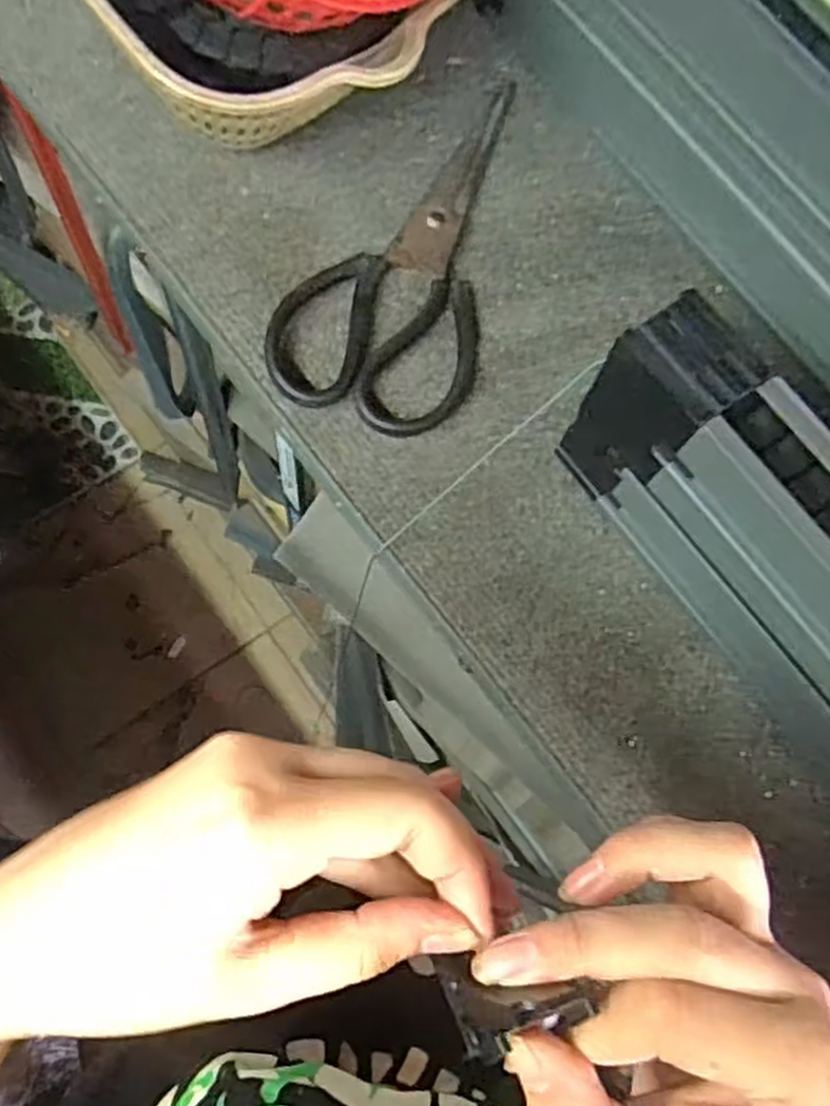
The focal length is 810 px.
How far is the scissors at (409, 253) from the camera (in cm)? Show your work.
Opposite edges: (263, 345), (515, 94)
Actual span across the view ≈ 18.4 cm
Span in the image = √((515 − 263)² + (345 − 94)²) = 356 px
Distance from the camera = focal length × actual span ÷ span in the image = 810 × 18.4 ÷ 356 = 41.9 cm
